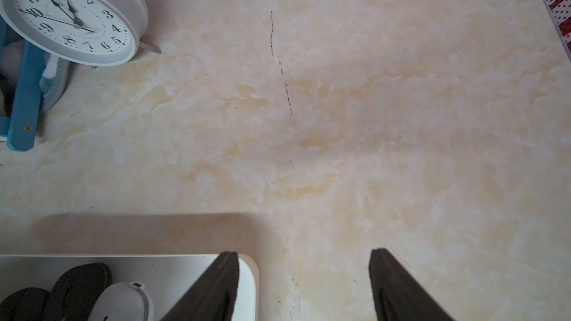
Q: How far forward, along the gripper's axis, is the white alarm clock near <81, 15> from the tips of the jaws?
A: Approximately 0.191 m.
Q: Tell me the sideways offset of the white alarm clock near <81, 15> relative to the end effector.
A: Left by 0.229 m.
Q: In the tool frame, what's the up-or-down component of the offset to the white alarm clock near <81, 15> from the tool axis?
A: Up by 0.100 m.
